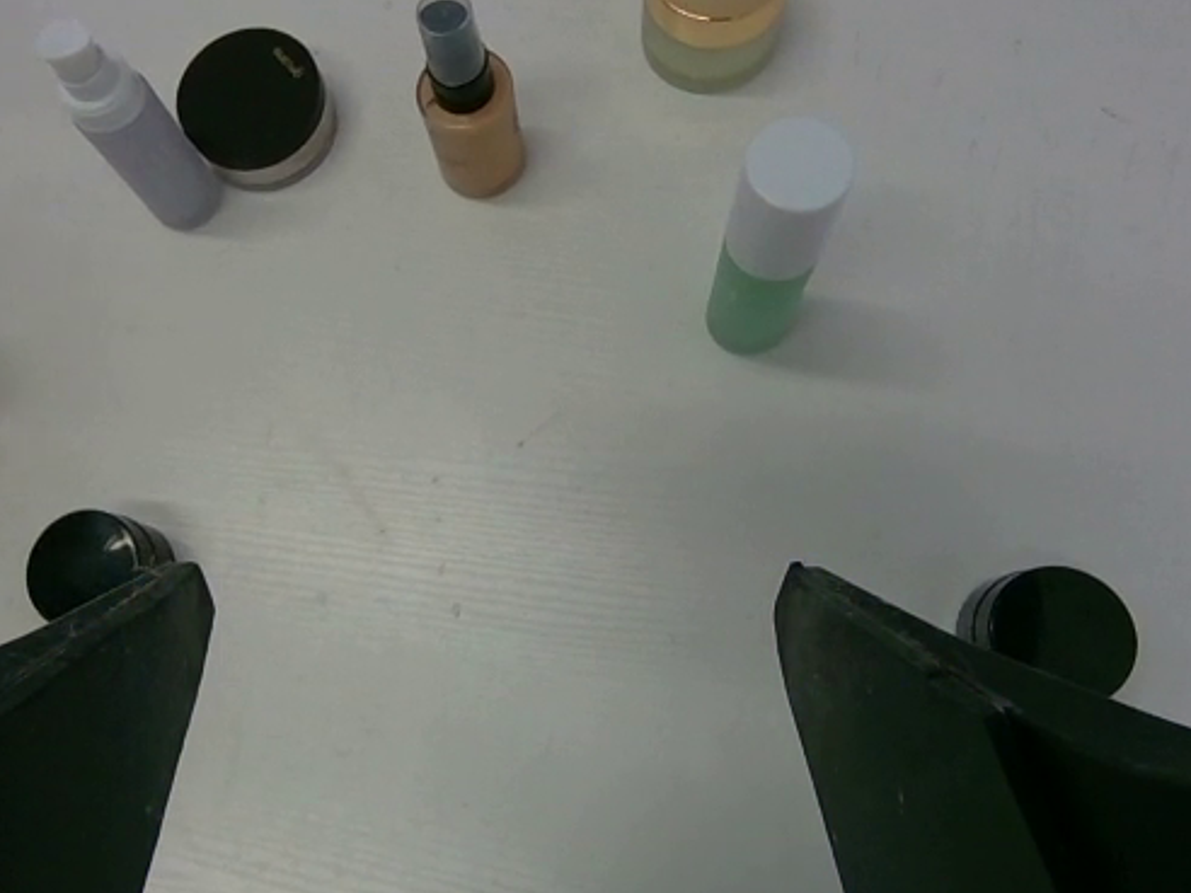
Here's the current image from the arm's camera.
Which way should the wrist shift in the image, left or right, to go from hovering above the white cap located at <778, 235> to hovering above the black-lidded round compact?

left

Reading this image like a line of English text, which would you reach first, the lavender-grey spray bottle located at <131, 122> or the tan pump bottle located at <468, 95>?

the lavender-grey spray bottle

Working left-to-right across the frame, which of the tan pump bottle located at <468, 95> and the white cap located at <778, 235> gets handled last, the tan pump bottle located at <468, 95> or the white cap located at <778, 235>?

the white cap

